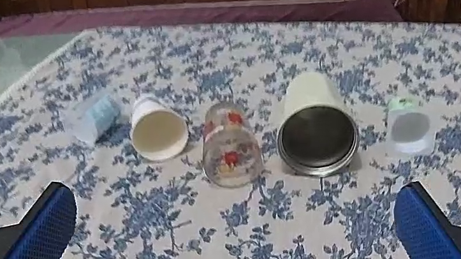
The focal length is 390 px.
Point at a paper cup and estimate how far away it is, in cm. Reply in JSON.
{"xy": [158, 130], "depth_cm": 47.9}
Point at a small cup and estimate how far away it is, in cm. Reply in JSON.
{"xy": [410, 127], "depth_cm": 43.1}
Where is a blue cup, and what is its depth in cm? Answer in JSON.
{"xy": [96, 118], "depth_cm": 51.8}
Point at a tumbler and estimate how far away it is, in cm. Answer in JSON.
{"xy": [317, 124], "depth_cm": 44.0}
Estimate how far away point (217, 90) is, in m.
0.643
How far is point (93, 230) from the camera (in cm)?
38.1
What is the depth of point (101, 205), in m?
0.416
